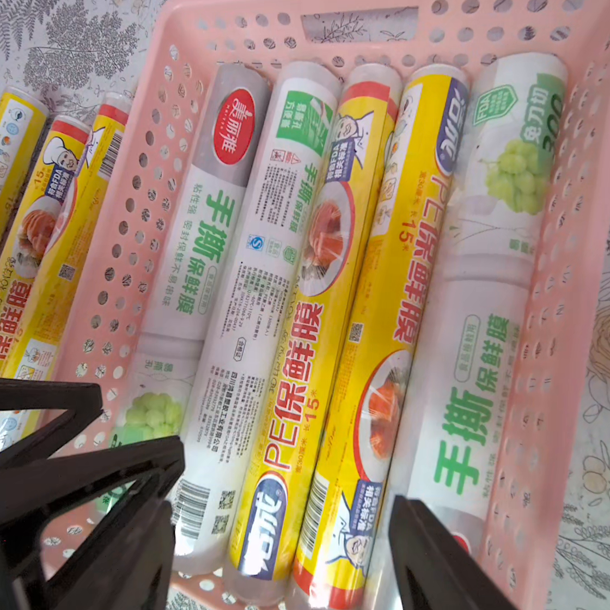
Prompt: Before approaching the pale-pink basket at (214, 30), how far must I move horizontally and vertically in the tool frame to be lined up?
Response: left 4.5cm / up 13.8cm

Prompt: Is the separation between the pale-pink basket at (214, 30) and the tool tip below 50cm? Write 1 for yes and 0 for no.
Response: 1

